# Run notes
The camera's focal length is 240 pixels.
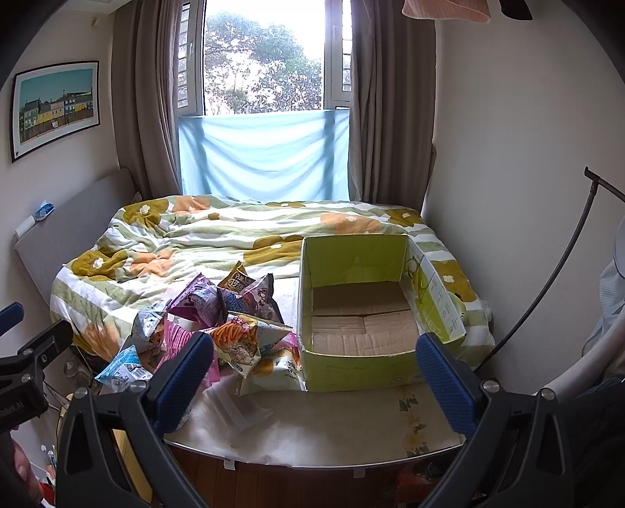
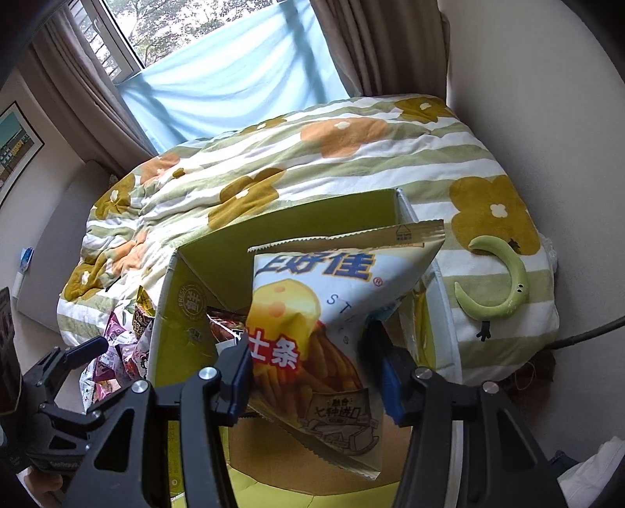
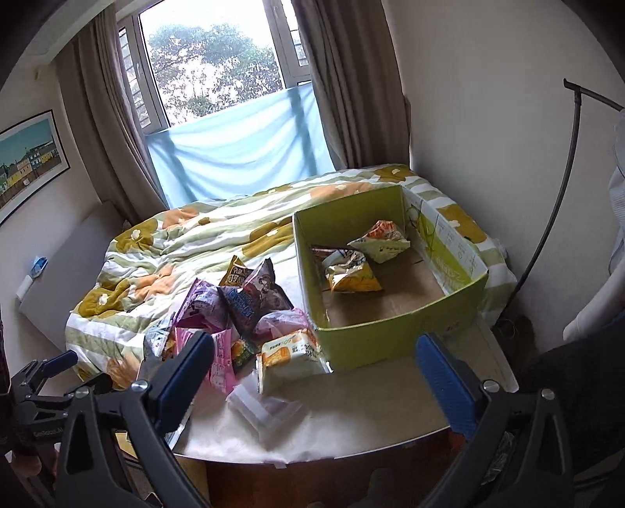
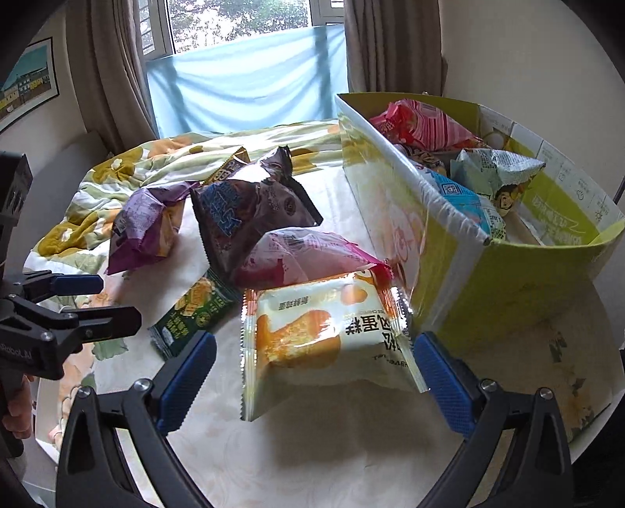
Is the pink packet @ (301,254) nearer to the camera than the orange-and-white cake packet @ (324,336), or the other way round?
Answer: The orange-and-white cake packet is closer to the camera.
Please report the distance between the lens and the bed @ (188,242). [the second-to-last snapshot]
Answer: 106.3 centimeters from the camera.
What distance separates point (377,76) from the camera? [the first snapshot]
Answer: The depth is 99.0 centimeters.
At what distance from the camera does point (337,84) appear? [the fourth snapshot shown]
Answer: That's 112.6 centimeters.
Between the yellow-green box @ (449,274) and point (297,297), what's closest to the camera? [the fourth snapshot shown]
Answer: The yellow-green box @ (449,274) is the nearer one.
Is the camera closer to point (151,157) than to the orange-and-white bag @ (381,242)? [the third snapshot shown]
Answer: no
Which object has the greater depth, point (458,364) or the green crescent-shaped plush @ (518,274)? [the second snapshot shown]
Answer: The green crescent-shaped plush @ (518,274) is further.
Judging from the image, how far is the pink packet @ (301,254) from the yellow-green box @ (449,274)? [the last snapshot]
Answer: I get 10.5 centimeters.
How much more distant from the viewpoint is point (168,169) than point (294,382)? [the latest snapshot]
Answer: Something like 69.5 centimeters.
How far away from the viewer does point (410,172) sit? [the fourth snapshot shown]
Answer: About 9.8 centimeters from the camera.
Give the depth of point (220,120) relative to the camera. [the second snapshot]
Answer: I'd estimate 113.4 centimeters.
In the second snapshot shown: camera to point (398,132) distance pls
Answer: It's about 64.7 centimeters away.
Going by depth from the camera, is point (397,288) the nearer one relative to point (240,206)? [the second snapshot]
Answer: yes
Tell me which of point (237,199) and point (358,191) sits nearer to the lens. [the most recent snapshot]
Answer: Closer: point (237,199)
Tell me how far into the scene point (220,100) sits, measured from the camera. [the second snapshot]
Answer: Roughly 102.8 centimeters from the viewpoint.
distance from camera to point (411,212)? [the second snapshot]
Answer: 17.3 centimeters.
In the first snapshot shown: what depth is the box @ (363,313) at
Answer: It's 49.6 centimeters away.
